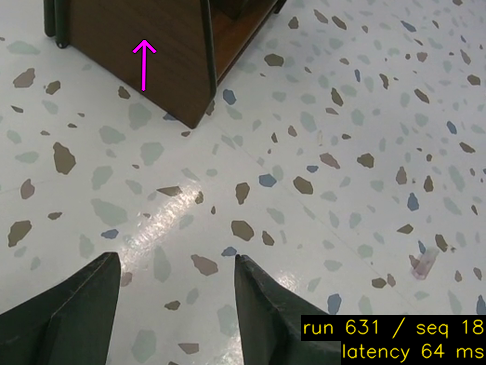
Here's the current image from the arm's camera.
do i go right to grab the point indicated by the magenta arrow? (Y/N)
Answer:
N
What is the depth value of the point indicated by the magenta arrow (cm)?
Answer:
24.1 cm
